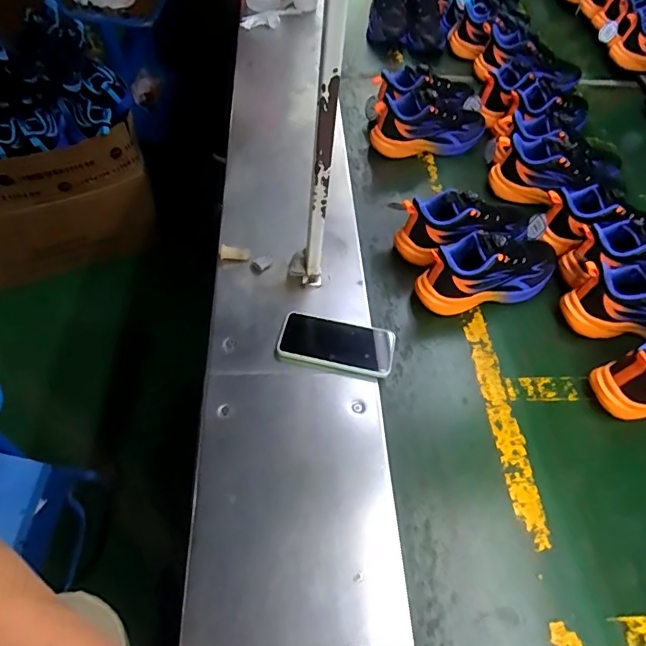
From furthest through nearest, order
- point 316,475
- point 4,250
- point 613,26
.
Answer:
point 4,250 > point 613,26 > point 316,475

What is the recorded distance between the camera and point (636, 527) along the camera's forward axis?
0.626 meters

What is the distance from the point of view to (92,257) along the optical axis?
1.609 meters

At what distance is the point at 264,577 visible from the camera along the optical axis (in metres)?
0.543

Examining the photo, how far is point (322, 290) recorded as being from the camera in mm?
777

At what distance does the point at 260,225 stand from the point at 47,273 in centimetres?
107.8

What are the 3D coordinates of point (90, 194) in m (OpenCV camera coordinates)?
(-0.676, -0.373, 1.397)

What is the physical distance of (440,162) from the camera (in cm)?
102.5

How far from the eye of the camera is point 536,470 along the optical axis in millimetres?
654

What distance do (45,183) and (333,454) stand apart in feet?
3.760

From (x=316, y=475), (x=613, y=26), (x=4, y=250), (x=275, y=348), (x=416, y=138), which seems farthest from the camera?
(x=4, y=250)

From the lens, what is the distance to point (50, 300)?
1.640 m

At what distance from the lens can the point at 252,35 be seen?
1.234 meters

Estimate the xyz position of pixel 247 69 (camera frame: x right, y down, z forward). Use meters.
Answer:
(-0.183, -0.613, 1.164)

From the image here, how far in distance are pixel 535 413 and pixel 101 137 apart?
1.235m

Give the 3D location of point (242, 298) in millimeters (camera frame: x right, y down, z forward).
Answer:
(-126, -39, 761)

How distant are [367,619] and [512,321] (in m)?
0.519

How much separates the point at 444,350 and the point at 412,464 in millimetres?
194

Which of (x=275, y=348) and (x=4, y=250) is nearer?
(x=275, y=348)

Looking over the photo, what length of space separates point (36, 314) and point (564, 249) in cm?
159.4

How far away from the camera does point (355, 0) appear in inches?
59.21

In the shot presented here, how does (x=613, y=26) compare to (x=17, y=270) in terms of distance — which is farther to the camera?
(x=17, y=270)
